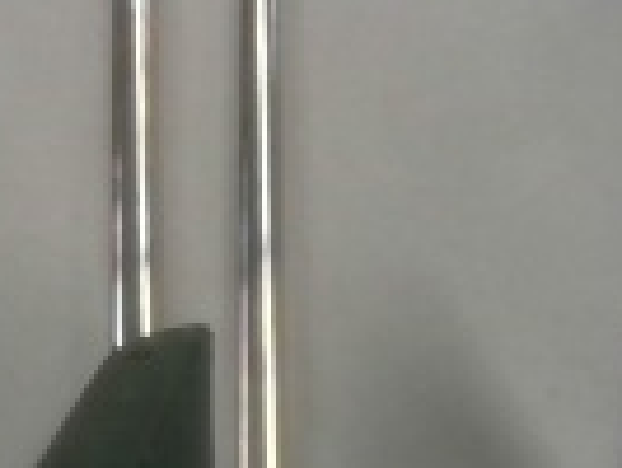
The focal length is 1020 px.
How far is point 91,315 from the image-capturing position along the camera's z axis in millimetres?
136

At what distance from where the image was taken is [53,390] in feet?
0.44

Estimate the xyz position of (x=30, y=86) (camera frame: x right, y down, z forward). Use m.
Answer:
(-0.038, -0.020, 0.142)

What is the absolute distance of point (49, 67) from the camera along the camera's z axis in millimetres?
142

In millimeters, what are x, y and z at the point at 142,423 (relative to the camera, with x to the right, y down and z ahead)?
(-13, 15, 80)

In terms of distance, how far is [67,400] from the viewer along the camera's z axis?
0.13m

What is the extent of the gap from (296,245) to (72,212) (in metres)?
0.03

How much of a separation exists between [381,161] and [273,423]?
3.8 cm

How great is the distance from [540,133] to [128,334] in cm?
6.2

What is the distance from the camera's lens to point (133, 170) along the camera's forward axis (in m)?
0.14

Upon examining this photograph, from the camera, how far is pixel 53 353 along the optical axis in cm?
13.5

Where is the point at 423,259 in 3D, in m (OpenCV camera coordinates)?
(0.015, 0.004, 0.137)

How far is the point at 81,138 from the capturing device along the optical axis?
140 mm

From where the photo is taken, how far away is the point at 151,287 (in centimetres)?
13.7

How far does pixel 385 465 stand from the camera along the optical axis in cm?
13.3
